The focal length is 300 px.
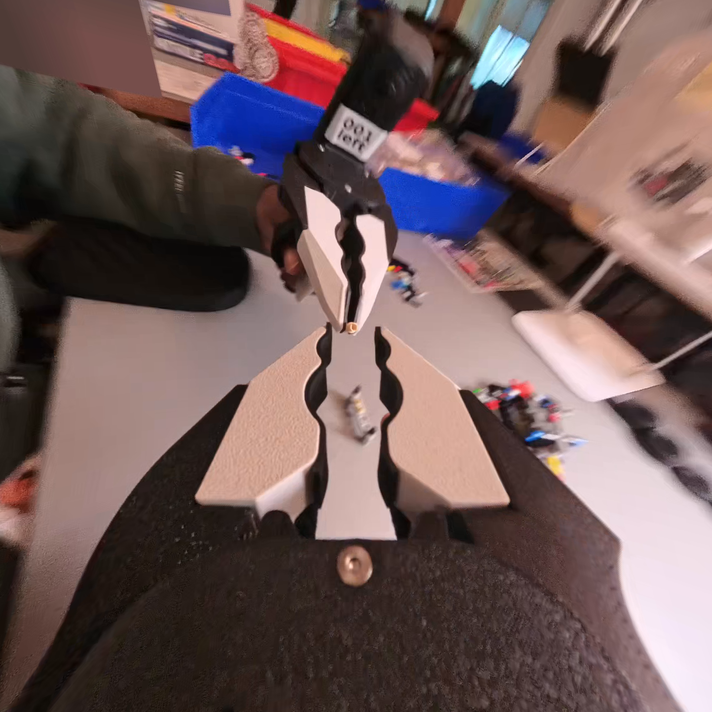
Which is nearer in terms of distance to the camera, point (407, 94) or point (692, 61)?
point (407, 94)

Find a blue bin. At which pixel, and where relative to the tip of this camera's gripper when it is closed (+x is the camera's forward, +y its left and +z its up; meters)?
(261, 123), offset (0.424, 0.182, 0.434)

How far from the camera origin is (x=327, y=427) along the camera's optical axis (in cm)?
25.5

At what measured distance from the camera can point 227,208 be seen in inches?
11.16

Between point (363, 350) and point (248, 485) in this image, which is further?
point (363, 350)

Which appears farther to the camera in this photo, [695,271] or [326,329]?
[695,271]

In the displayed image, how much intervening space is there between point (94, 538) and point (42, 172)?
11.95 inches

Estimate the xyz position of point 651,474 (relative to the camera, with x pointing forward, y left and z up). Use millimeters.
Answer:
(337, -333, -134)

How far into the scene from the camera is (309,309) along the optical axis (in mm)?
346

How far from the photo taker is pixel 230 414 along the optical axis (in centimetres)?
8.4

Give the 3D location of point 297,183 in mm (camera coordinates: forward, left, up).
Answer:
(194, 38, 112)

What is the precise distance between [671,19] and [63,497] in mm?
5776

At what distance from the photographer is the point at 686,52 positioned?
36.8 cm

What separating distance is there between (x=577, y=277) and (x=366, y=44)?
7.018 feet

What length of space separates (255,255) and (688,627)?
53.5 centimetres

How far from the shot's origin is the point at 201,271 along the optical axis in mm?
306

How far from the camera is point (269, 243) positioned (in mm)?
271

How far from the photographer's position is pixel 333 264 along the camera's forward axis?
17.3 centimetres
